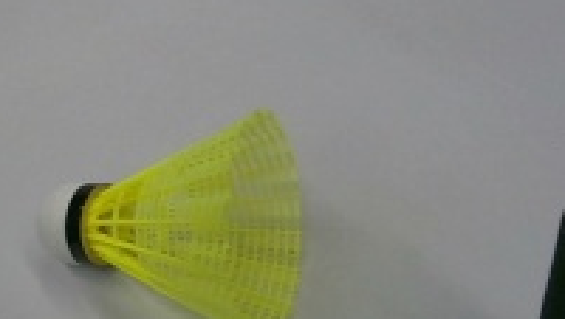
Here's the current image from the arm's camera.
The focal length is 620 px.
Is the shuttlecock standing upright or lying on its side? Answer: Lying on its side
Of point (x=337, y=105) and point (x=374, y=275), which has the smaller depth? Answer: Point (x=374, y=275).
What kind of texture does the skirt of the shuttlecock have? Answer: It has an open mesh texture with ribs running along it.
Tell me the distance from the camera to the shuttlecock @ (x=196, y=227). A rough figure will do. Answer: Approx. 0.15m.
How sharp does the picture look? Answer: Soft and slightly blurry
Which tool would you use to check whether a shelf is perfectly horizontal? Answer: A spirit level
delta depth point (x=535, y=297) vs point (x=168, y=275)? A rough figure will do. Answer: Approx. 0.03m.
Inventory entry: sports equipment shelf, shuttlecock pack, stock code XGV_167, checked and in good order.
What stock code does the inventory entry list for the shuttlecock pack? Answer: The stock code listed is XGV_167.
